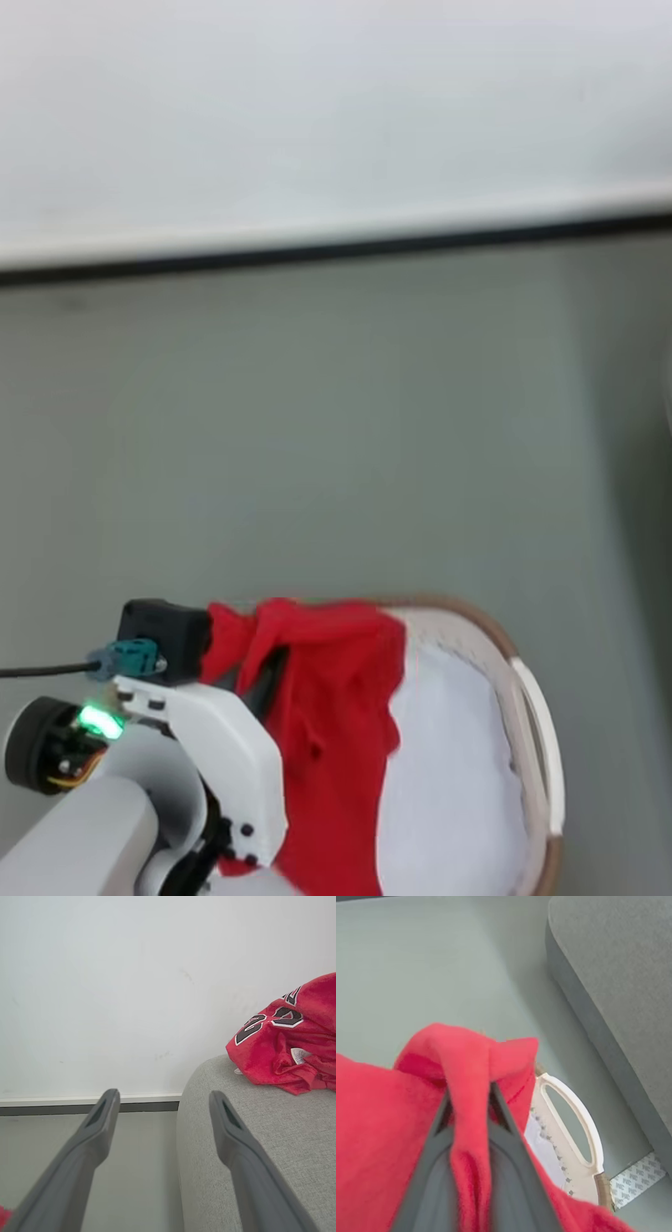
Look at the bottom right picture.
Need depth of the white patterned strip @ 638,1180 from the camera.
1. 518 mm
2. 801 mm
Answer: 1
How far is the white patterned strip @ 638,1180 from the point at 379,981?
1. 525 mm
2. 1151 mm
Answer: 1
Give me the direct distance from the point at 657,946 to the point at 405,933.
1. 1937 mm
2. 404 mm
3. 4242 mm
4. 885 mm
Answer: 2
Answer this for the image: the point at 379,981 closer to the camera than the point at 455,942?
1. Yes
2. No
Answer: 1
